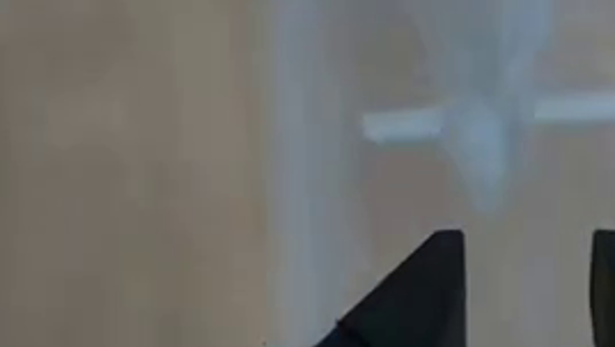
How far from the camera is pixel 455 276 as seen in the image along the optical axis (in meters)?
0.09

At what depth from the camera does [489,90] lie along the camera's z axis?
31.5cm

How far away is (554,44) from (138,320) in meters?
0.20

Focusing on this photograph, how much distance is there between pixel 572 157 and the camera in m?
0.30

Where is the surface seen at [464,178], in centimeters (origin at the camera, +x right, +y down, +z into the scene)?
(6.5, 0.2, 30.0)

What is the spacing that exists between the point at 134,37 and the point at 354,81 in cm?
9.4

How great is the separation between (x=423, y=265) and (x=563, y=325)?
20.8 centimetres

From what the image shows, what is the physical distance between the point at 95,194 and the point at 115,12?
82 mm

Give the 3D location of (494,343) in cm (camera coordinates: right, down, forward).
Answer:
(7.0, 6.4, 27.6)

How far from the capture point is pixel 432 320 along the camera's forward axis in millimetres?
76

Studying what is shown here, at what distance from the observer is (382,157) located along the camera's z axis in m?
0.31

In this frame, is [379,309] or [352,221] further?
[352,221]

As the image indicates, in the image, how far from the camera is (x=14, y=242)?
30.1cm

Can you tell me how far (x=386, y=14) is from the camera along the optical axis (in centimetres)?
33.0

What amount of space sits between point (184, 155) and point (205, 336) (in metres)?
0.07

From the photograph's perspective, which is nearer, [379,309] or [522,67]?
[379,309]

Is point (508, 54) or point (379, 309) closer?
point (379, 309)

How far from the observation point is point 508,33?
12.80 inches

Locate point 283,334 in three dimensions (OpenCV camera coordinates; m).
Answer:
(-0.007, 0.058, 0.282)

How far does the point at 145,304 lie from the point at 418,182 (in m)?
0.11

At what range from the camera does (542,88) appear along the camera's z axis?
0.31 meters
